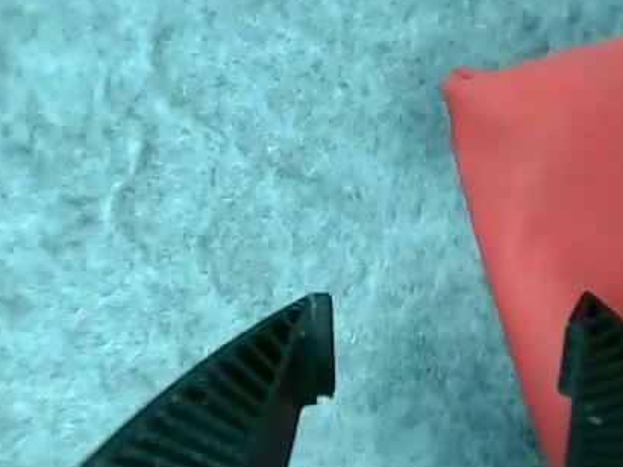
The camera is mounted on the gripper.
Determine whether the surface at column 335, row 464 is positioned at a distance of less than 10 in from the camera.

Yes

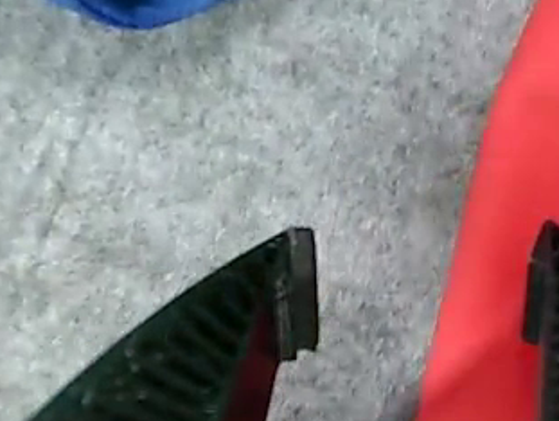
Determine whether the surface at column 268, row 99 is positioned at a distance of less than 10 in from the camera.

Yes

